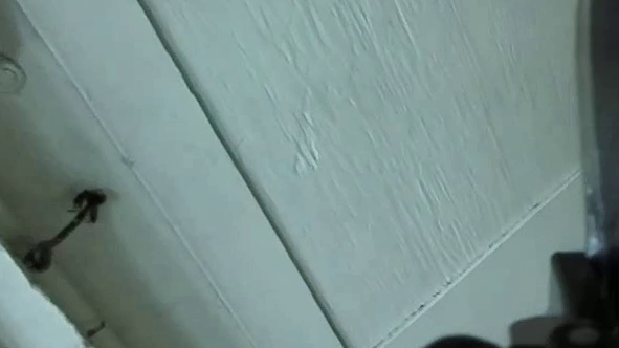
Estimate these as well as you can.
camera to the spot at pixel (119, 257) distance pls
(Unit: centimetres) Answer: I'd say 48.3 cm.
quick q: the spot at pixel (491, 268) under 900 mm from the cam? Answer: yes
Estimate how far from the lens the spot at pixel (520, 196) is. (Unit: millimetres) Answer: About 641 mm from the camera.
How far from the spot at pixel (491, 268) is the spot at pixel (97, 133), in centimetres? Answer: About 34.0 cm.
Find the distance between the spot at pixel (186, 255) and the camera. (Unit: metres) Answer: Roughly 0.503 m from the viewpoint.
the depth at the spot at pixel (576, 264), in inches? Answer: Roughly 5.9 in from the viewpoint.
